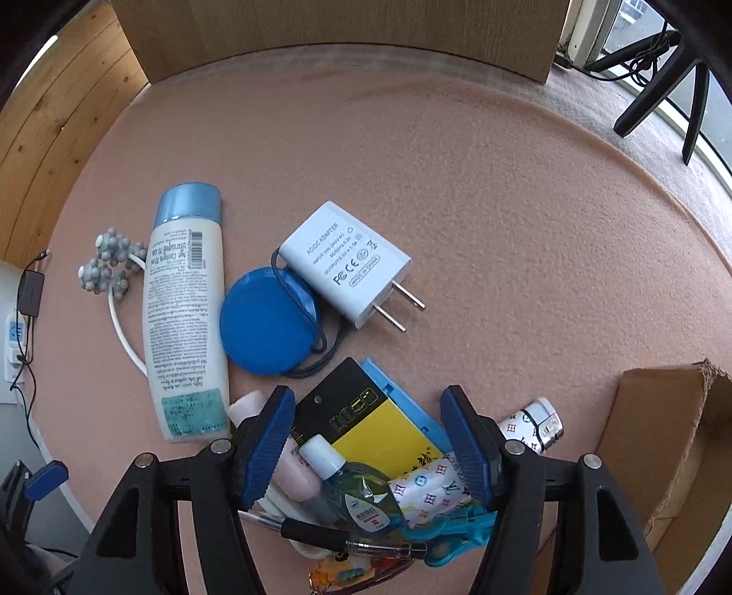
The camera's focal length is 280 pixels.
**Can you estimate how far the spot at pixel [474, 362] is from the spot at pixel [182, 260] (centimetres)? Reply in plain English.**
Straight line: 15.4 centimeters.

**How long would a straight line from the spot at pixel [496, 204] to the spot at pixel [406, 126] be (centimetres)? Reply in plain English.**
Just about 7.5 centimeters.

**is the spot at pixel [584, 435] further away than 19 centimeters from cam
(yes/no)**
no

**The spot at pixel [458, 345] closer than 30 centimeters to the lens? (yes/no)**
yes

**Would the spot at pixel [420, 302] be farther from the viewpoint than the spot at pixel [406, 126]? (yes/no)**
no

